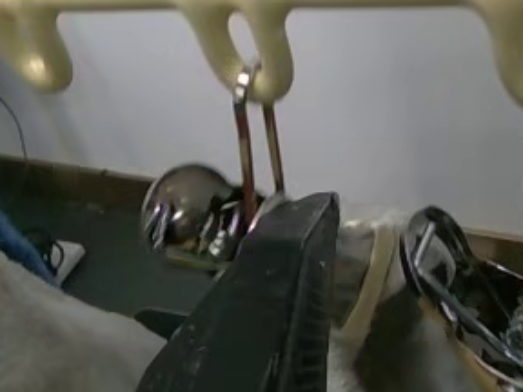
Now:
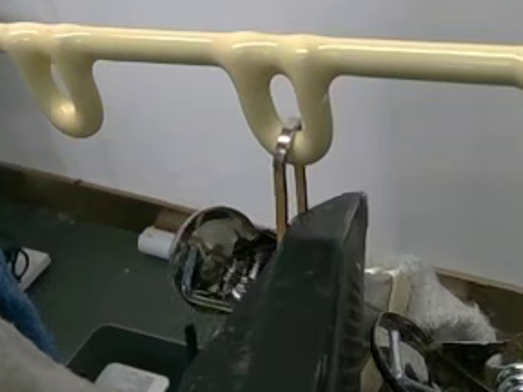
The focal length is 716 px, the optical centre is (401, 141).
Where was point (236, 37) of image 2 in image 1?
out of view
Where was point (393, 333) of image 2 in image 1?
moved
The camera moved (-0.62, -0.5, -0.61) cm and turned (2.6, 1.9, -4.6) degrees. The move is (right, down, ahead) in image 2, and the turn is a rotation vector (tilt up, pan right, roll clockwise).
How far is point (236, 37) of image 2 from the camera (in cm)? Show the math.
In image 1: out of view, so can't triangulate
Estimated depth: about 10.2 cm
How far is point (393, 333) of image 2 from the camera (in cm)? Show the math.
In image 1: it moved, so can't triangulate
Estimated depth: about 9.9 cm
